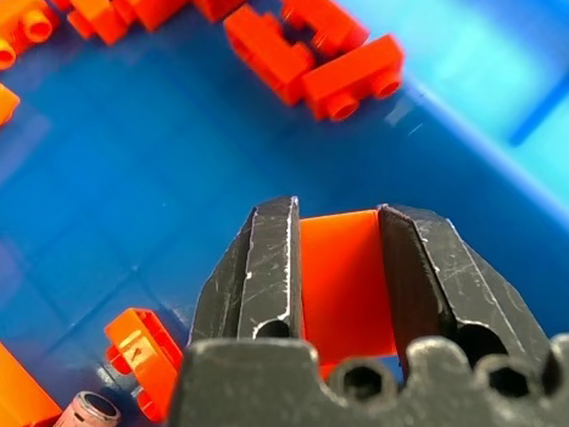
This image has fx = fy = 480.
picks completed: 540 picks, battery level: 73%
Q: What's the straight distance from the orange brick at pixel (x=341, y=286) over to point (x=342, y=86)?
A: About 0.070 m
Q: Which is closest to the camera between point (x=342, y=86) and the orange brick at pixel (x=341, y=286)?
A: The orange brick at pixel (x=341, y=286)
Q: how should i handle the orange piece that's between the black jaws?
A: keep a steady, gentle grip on its sides so it doesn't slip or get scratched.
Q: Estimate the camera's range to point (x=91, y=354).
A: About 0.160 m
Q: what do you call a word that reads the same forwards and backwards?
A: it's called a palindrome, like 'level'.
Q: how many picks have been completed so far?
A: 540 picks
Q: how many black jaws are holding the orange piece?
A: two
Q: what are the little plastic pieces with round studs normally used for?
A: they're normally clicked together to build toy models and structures.
